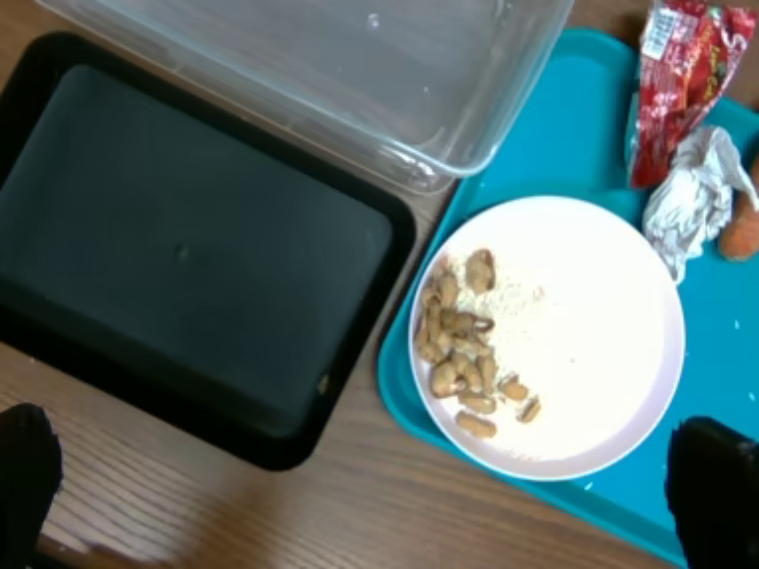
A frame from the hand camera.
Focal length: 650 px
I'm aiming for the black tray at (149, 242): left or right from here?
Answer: Left.
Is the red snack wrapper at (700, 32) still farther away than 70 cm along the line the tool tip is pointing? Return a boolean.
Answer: False
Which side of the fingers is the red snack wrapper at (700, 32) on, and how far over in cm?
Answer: Right 22.3 cm.
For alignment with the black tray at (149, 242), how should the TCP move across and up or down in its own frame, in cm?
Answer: Left 14.3 cm and down 13.3 cm.
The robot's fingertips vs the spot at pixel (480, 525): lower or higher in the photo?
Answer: Higher.
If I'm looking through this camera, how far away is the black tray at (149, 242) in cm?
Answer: 42.8 cm.
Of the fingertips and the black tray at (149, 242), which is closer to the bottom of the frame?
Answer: The fingertips.
